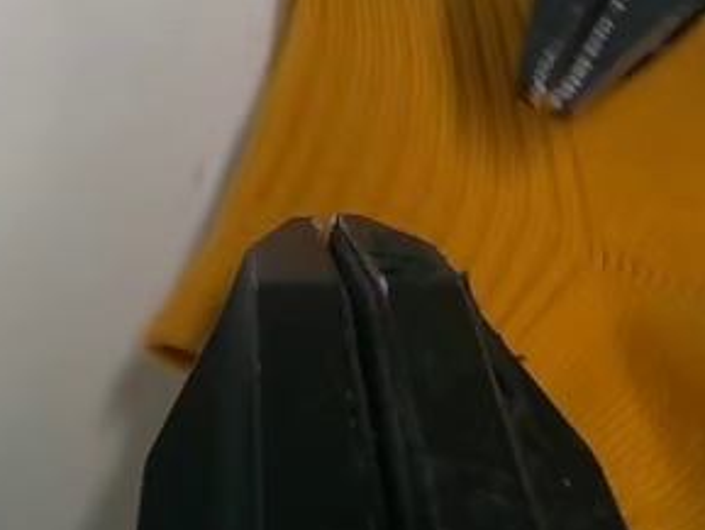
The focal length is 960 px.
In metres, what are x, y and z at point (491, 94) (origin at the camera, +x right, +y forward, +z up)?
(0.019, 0.134, 0.024)

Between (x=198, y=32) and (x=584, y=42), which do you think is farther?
(x=198, y=32)

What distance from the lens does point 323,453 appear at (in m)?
0.063

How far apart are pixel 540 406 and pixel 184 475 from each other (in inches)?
0.99

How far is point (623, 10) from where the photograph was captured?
0.344ft

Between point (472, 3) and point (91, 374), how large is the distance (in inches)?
3.06

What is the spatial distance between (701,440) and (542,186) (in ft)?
0.117

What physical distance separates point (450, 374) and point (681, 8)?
2.27 inches

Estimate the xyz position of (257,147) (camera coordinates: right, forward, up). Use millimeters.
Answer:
(-13, 129, 16)

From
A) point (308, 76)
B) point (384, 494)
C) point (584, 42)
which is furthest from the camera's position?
point (308, 76)

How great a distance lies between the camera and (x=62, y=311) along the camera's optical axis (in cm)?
11.9

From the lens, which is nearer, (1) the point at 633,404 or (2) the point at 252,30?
(1) the point at 633,404

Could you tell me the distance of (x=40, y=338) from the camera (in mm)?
118

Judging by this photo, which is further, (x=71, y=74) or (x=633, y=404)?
(x=71, y=74)

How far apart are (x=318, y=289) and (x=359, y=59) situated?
0.219ft

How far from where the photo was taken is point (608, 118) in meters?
0.131

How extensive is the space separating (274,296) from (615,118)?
0.073 meters

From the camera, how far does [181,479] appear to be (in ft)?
0.213

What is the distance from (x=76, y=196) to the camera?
0.416 ft

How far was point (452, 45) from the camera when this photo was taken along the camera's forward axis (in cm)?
13.9

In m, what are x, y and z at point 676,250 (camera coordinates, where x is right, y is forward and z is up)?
(0.038, 0.121, 0.002)

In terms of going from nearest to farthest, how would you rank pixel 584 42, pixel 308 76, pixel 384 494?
1. pixel 384 494
2. pixel 584 42
3. pixel 308 76

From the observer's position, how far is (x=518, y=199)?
12.2cm
